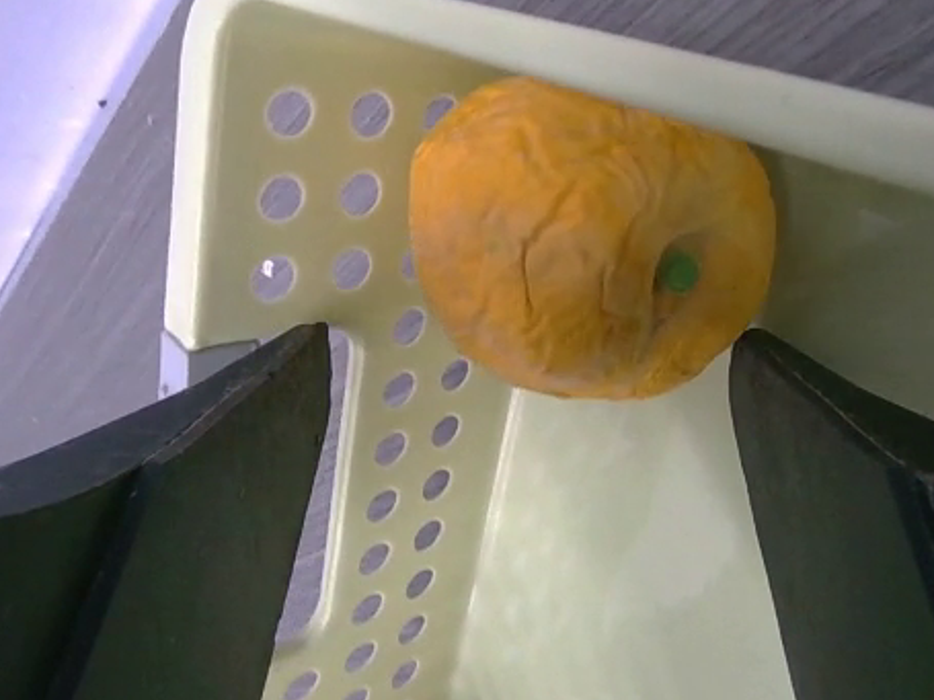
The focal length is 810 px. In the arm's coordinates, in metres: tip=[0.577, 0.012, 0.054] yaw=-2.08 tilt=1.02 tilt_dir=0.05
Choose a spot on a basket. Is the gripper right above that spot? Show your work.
Basket: pixel (530, 563)
Where the gripper would land: (527, 346)
Gap right in the image ≈ -0.030 m
Gap up in the image ≈ -0.063 m
Image right, in the arm's axes = (cos(yaw), sin(yaw)) = (cos(-2.08), sin(-2.08)) = (-0.487, -0.873)
Image up, in the arm's axes = (-sin(yaw), cos(yaw)) = (0.873, -0.487)
Move = gap right × image right + gap up × image up = -0.030 × (-0.487, -0.873) + (-0.063) × (0.873, -0.487) = (-0.040, 0.057) m
Goal = tip + move = (0.577, 0.012) + (-0.040, 0.057) = (0.537, 0.069) m
Distance to move = √((-0.040)² + 0.057²) = 0.070 m
Lined up (within 0.02 m)? 0.070 ≥ 0.02, so no
